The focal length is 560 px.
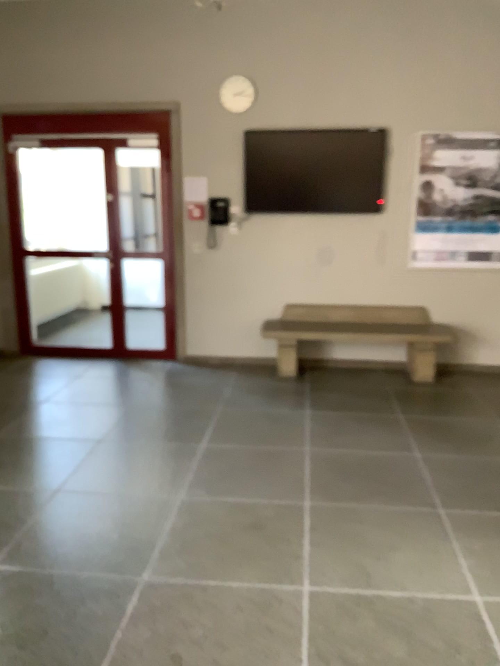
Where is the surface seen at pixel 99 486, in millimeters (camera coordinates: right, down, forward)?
(-831, 892, 3107)

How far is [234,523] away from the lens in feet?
9.07

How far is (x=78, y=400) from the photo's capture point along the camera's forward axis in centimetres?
446

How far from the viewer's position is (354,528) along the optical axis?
2719 mm

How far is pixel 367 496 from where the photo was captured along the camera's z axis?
9.86 feet

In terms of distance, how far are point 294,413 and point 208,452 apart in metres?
0.92

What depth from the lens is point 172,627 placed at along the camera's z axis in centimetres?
209

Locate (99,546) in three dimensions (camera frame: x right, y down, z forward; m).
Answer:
(-0.69, 1.01, 2.58)

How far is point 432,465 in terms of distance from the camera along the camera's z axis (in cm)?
336

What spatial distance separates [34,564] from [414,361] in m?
3.51

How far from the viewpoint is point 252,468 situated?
333 centimetres

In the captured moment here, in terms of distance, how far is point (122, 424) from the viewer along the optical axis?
13.1 ft

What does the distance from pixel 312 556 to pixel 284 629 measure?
1.53 ft

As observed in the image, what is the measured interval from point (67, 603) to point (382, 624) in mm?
1225

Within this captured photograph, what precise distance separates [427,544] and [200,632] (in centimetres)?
115

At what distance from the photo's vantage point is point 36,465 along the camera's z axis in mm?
3346

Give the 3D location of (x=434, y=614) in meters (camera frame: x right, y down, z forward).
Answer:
(0.72, 1.11, 2.16)
